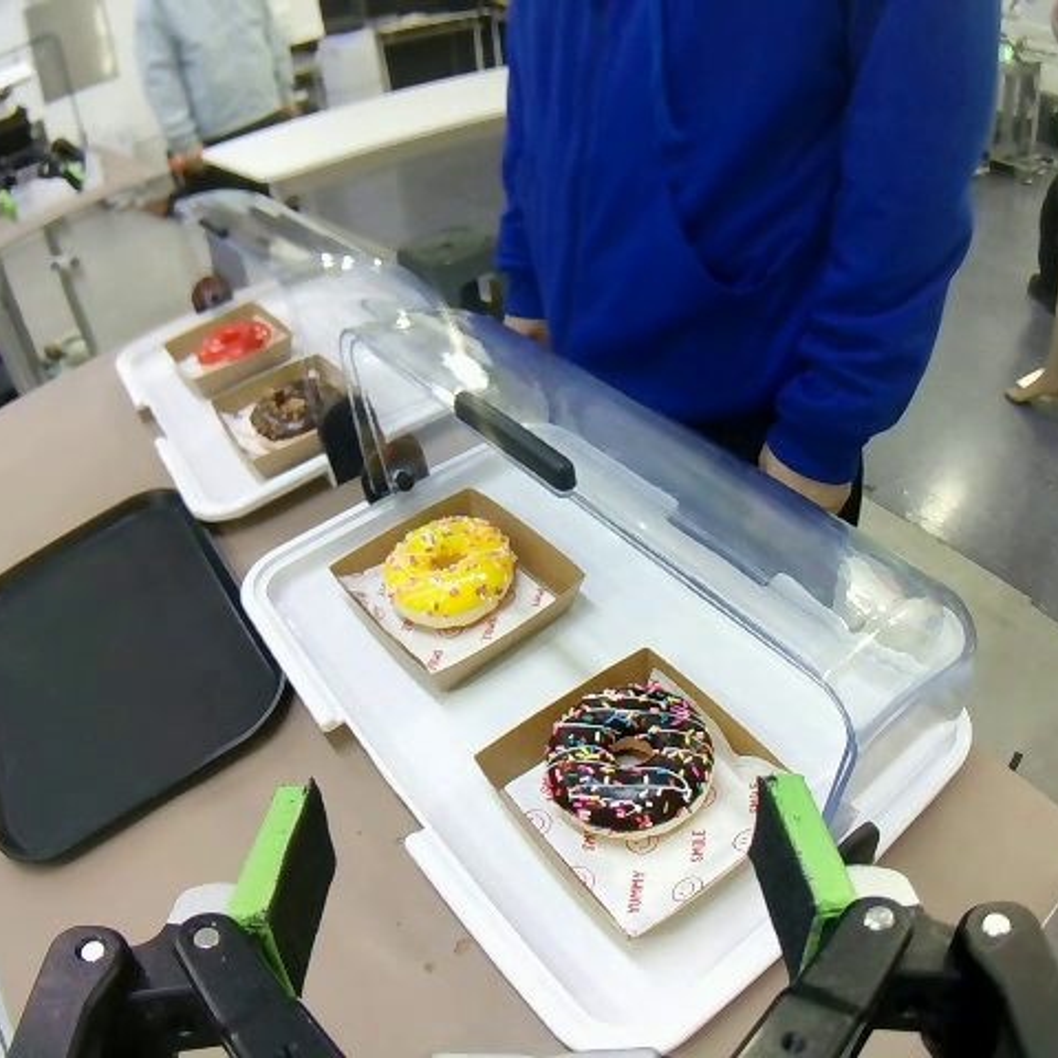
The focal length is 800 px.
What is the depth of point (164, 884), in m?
0.41
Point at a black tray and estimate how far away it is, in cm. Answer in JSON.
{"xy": [117, 666], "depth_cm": 54.2}
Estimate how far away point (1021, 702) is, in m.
1.44
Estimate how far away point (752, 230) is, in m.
0.50
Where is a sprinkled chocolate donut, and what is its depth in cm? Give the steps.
Pixel: (657, 792)
Opposite edges: (547, 759), (713, 759)
Apparent span = 713 - 547 = 166 px
Real span ≈ 9.2 cm
Distance = focal length × real span / apparent span = 800 × 9.2 / 166 = 44.3 cm
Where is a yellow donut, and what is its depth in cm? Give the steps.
Pixel: (450, 567)
Opposite edges: (393, 601), (507, 544)
Apparent span = √((507 - 393)² + (601 - 544)²) = 127 px
Real span ≈ 9.1 cm
Distance = focal length × real span / apparent span = 800 × 9.1 / 127 = 57.3 cm
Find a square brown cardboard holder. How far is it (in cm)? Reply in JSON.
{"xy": [543, 563], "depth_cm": 56.5}
